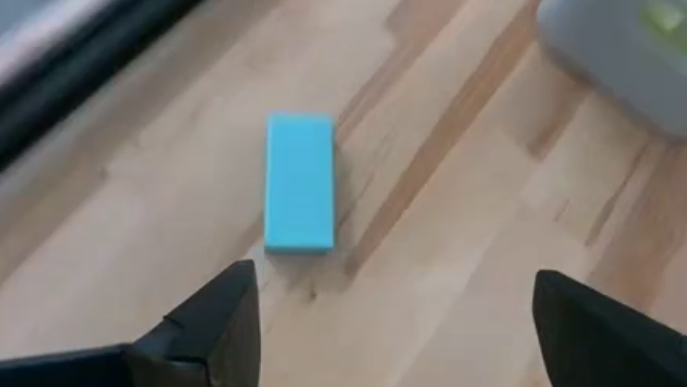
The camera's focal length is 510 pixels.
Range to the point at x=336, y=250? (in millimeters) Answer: approx. 229 mm
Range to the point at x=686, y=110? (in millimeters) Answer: approx. 253 mm
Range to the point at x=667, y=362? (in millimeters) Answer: approx. 62 mm
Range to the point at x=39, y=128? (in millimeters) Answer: approx. 221 mm
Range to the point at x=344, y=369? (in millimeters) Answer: approx. 214 mm
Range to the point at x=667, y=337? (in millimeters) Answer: approx. 70 mm
